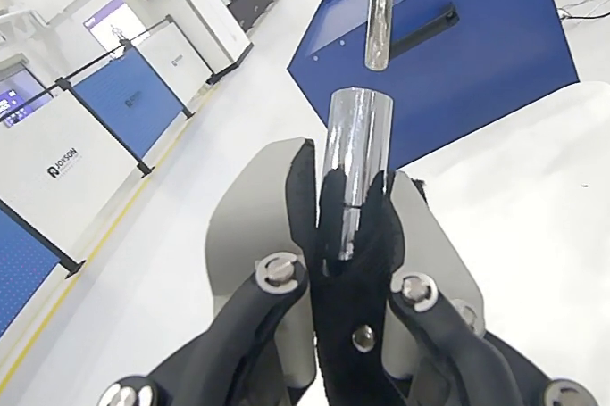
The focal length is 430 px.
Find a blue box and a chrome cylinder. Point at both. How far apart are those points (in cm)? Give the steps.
Blue box: pixel (481, 62), depth ≈ 65.5 cm
Chrome cylinder: pixel (354, 142), depth ≈ 12.4 cm
Difference in the image plane ≈ 26.4 cm
Depth difference = 65.5 − 12.4 = 53.1 cm
Straight-line distance = √(difference in the image plane² + depth difference²) = √(26.4² + 53.1²) = 59.3 cm
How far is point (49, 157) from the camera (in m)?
3.422
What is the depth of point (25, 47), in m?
5.399
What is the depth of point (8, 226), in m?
2.870
